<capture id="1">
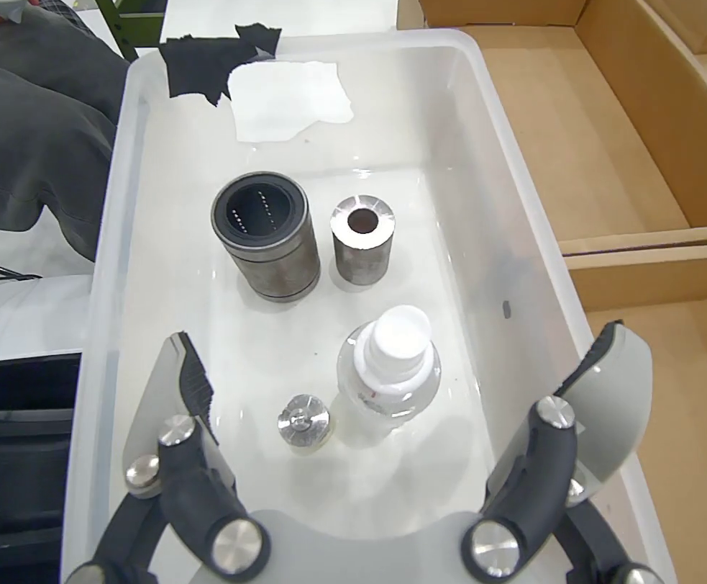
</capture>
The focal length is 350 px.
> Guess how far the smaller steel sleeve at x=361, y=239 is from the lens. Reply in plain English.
Measured from the camera, the smaller steel sleeve at x=361, y=239 is 20.2 centimetres away.
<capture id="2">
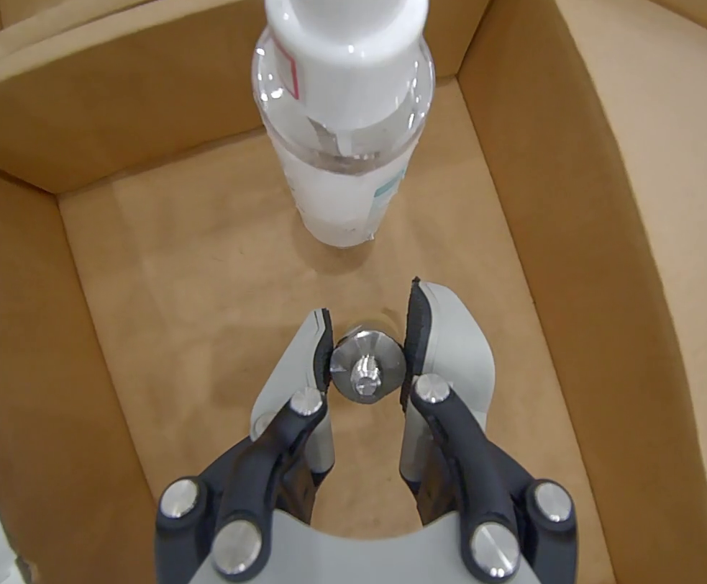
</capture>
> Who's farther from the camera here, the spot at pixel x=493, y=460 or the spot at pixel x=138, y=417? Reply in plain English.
Comparing how far the spot at pixel x=493, y=460 and the spot at pixel x=138, y=417 are from the camera, the farther is the spot at pixel x=138, y=417.
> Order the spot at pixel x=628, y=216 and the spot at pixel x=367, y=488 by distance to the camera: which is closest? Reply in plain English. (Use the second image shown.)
Between the spot at pixel x=628, y=216 and the spot at pixel x=367, y=488, the one closer to the camera is the spot at pixel x=628, y=216.
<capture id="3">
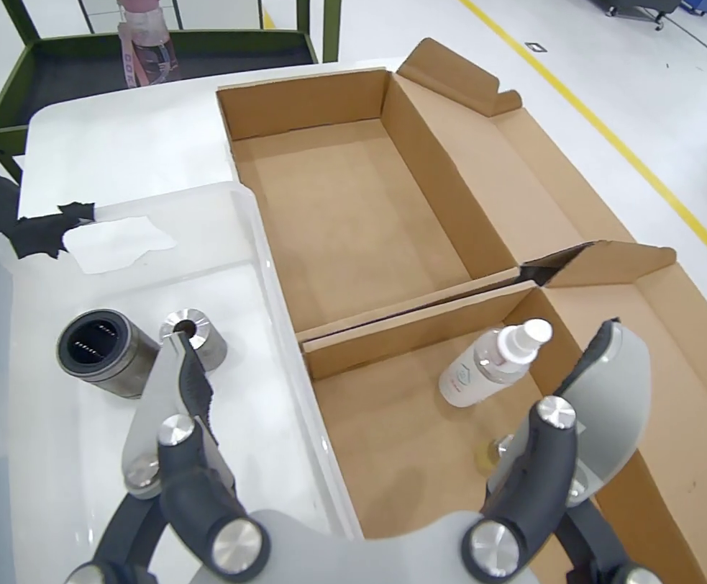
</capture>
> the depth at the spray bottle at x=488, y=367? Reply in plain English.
The spray bottle at x=488, y=367 is at a depth of 22.3 centimetres.
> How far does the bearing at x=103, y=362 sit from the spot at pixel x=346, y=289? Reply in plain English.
The 3D distance between the spot at pixel x=346, y=289 and the bearing at x=103, y=362 comes to 20.6 centimetres.
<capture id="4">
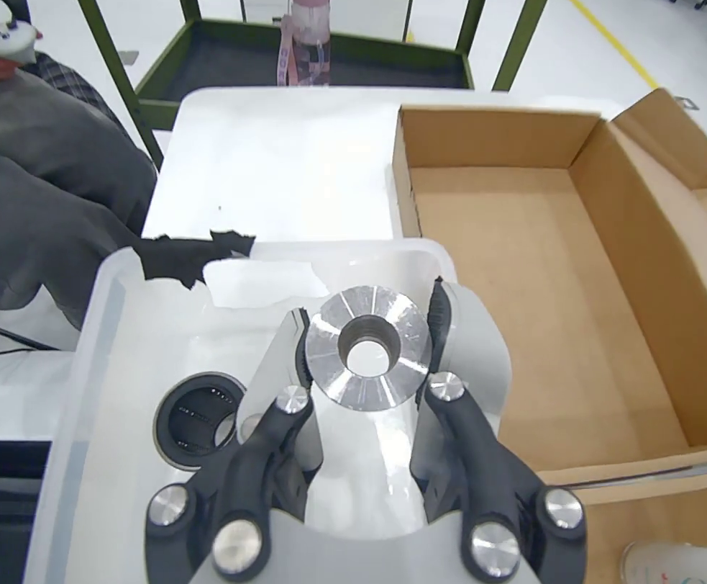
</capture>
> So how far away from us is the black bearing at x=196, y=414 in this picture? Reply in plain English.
The camera is separated from the black bearing at x=196, y=414 by 19.7 centimetres.
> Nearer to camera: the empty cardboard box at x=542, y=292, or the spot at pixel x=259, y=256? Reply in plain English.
Of the empty cardboard box at x=542, y=292 and the spot at pixel x=259, y=256, the lower depth value goes to the spot at pixel x=259, y=256.
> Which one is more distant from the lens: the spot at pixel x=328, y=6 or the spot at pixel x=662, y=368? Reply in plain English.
Of the spot at pixel x=328, y=6 and the spot at pixel x=662, y=368, the more distant from the viewpoint is the spot at pixel x=328, y=6.
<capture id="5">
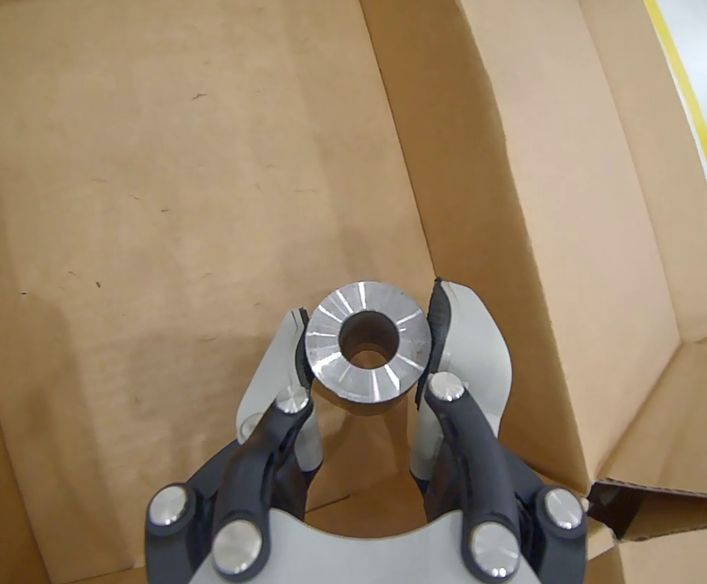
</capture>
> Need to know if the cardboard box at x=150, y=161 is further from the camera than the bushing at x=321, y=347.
yes
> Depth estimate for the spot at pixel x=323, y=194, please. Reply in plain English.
In this image, the depth of the spot at pixel x=323, y=194 is roughly 17.3 centimetres.
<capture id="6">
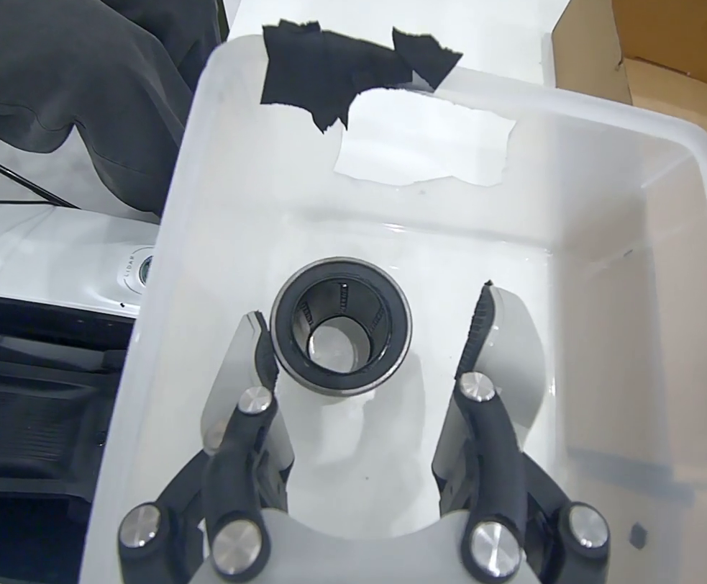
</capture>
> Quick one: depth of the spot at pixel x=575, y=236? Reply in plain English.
The distance from the camera to the spot at pixel x=575, y=236 is 19.0 centimetres.
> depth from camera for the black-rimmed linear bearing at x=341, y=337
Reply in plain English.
The black-rimmed linear bearing at x=341, y=337 appears at a camera distance of 18.7 centimetres.
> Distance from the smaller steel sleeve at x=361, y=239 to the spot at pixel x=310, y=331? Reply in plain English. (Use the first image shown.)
Between the spot at pixel x=310, y=331 and the smaller steel sleeve at x=361, y=239, the distance is 7.4 centimetres.
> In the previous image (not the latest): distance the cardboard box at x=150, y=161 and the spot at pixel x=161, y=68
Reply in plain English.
Straight-line distance, the cardboard box at x=150, y=161 to the spot at pixel x=161, y=68: 4.6 centimetres.
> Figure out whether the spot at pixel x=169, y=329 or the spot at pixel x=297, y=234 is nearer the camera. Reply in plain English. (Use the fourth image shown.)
Of the spot at pixel x=297, y=234 and the spot at pixel x=169, y=329, the one in front from the camera's view is the spot at pixel x=169, y=329.
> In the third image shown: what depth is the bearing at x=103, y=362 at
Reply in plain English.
The scene depth at the bearing at x=103, y=362 is 24.3 centimetres.
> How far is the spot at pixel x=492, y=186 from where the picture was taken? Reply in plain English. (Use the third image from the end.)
In camera coordinates, the spot at pixel x=492, y=186 has a depth of 36.1 centimetres.
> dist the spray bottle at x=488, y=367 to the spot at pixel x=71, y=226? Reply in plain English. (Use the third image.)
The distance separating the spray bottle at x=488, y=367 and the spot at pixel x=71, y=226 is roughly 32.3 centimetres.
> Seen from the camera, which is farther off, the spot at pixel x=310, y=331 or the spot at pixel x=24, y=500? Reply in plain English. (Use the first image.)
Of the spot at pixel x=310, y=331 and the spot at pixel x=24, y=500, the more distant from the viewpoint is the spot at pixel x=24, y=500.
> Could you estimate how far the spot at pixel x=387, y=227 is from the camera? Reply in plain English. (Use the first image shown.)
The distance from the camera to the spot at pixel x=387, y=227 is 20.4 centimetres.
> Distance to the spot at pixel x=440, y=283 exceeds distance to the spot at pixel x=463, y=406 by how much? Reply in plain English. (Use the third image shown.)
The difference in camera distance, the spot at pixel x=440, y=283 minus the spot at pixel x=463, y=406, is 7.3 centimetres.
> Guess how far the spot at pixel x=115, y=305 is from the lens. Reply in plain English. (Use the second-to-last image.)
Looking through the camera, the spot at pixel x=115, y=305 is about 15.2 centimetres away.
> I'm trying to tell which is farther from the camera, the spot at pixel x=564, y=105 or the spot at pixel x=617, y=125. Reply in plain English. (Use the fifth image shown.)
Comparing how far the spot at pixel x=564, y=105 and the spot at pixel x=617, y=125 are from the camera, the farther is the spot at pixel x=617, y=125.
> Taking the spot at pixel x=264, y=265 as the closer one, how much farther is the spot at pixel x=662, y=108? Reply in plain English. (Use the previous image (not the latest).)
The distance from the camera to the spot at pixel x=662, y=108 minus the distance to the spot at pixel x=264, y=265 comes out to 8.0 centimetres.
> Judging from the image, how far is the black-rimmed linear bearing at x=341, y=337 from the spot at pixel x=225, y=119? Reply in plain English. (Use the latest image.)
The distance of the black-rimmed linear bearing at x=341, y=337 from the spot at pixel x=225, y=119 is about 11.2 centimetres.
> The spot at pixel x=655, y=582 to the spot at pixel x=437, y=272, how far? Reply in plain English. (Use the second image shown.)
The spot at pixel x=655, y=582 and the spot at pixel x=437, y=272 are 17.9 centimetres apart.
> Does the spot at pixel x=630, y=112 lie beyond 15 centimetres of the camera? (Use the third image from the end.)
yes
